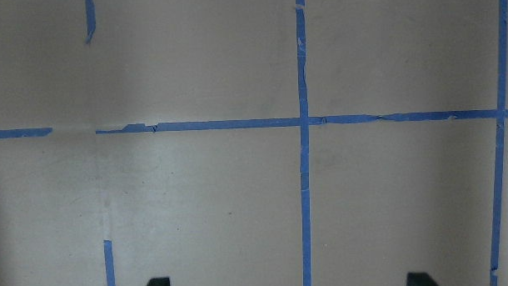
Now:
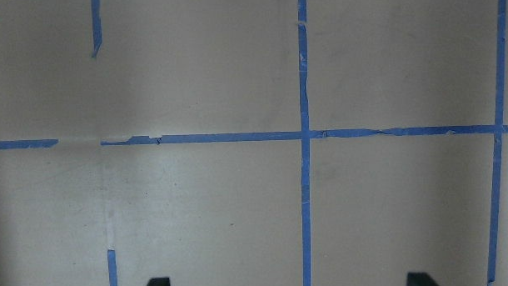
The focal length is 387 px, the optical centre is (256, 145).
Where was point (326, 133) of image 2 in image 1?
[325, 120]
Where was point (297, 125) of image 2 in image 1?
[296, 111]
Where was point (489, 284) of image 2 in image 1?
[492, 272]
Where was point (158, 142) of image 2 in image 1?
[154, 130]
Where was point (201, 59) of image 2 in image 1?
[198, 45]
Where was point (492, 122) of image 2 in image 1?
[495, 107]
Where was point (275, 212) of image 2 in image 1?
[274, 200]
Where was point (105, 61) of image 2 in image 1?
[99, 47]
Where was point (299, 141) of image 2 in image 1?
[298, 127]
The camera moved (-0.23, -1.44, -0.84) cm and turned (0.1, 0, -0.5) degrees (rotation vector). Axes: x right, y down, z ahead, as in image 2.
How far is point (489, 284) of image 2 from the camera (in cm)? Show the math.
In image 1: (492, 272)
Lens distortion: small
With the camera's turn undone = (492, 272) rotated by (-0.1, 0, 0.5) degrees = (491, 275)
Disparity in y = 275 − 284 = -9 px, too small to triangulate
Estimated depth ≈ 49.5 cm
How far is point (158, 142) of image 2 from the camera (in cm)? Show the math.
In image 1: (154, 130)
Lens distortion: small
With the camera's turn undone = (154, 130) rotated by (-0.1, 0, 0.5) degrees = (154, 130)
Disparity in y = 130 − 142 = -12 px
Pixels from centre = 130 − 145 = -15 px
Depth = (focal length × move down − pixels from centre × move ahead) ÷ disparity = (387 × (-1.44) − (-15) × (-0.84)) ÷ (-12) = (-557.28 − 12.6) ÷ (-12) = -569.88 ÷ (-12) = 47.5 cm
